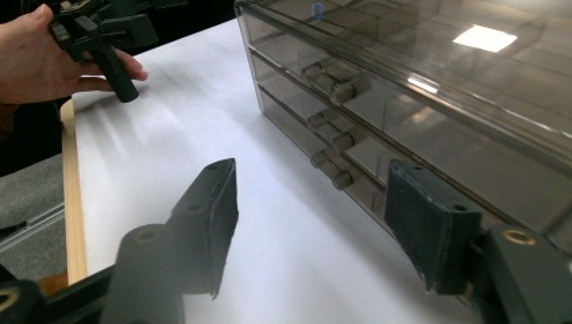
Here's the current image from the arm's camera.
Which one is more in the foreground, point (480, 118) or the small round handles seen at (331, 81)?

point (480, 118)

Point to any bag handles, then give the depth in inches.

not in this picture

